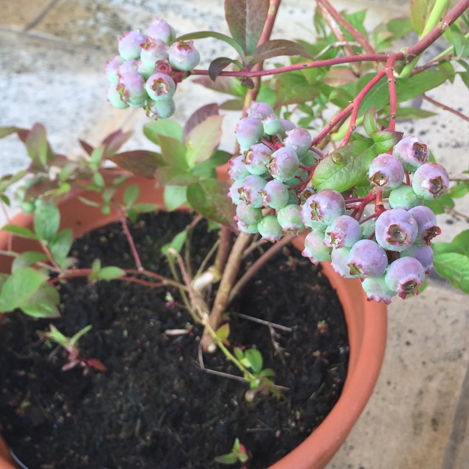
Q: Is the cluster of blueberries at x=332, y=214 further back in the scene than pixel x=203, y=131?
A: No.
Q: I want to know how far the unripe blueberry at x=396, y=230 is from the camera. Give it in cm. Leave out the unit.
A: 21.8
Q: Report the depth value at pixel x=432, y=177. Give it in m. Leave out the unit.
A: 0.222
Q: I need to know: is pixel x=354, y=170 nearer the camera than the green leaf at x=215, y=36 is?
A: Yes.
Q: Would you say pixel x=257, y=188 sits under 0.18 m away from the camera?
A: No.
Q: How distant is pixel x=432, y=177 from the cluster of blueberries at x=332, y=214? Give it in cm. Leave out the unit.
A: 3.4
